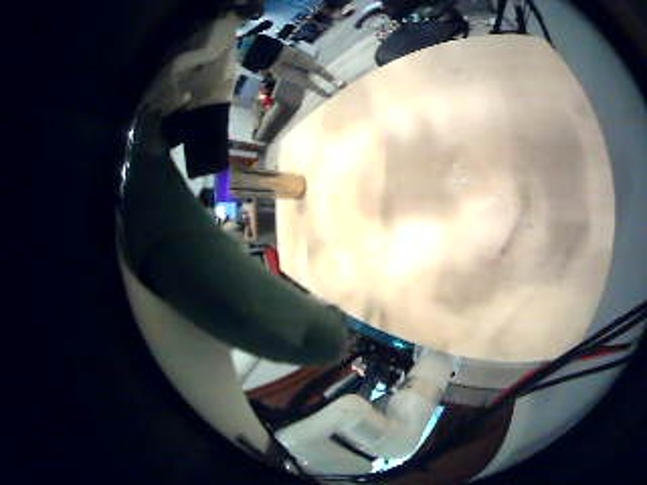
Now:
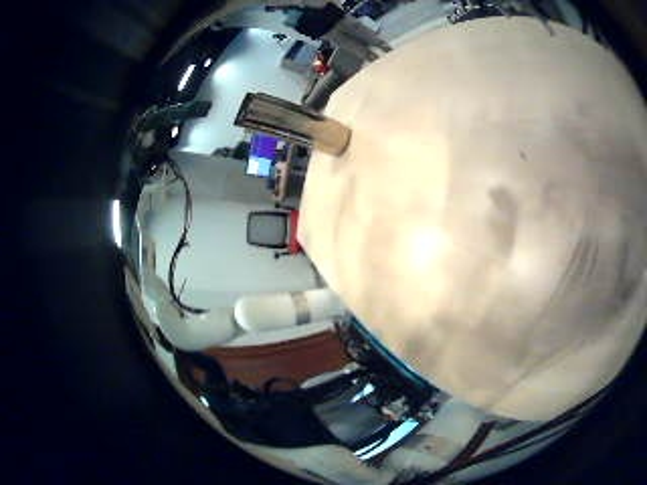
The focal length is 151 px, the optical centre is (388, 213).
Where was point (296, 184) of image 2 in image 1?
[264, 221]
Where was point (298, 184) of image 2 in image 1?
[265, 220]
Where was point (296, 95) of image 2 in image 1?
[247, 131]
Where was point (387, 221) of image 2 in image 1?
[341, 238]
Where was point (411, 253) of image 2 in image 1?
[358, 254]
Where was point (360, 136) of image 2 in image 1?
[313, 179]
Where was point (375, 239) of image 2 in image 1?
[337, 251]
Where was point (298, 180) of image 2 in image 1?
[264, 216]
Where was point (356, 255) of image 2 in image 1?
[329, 266]
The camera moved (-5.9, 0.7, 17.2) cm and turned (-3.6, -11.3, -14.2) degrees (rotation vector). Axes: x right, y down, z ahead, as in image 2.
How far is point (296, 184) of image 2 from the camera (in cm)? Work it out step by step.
In image 1: (264, 221)
Lens distortion: too large to triangulate
Estimated depth ≈ 240.5 cm
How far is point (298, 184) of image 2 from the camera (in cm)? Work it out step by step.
In image 1: (265, 220)
Lens distortion: too large to triangulate
Estimated depth ≈ 242.8 cm
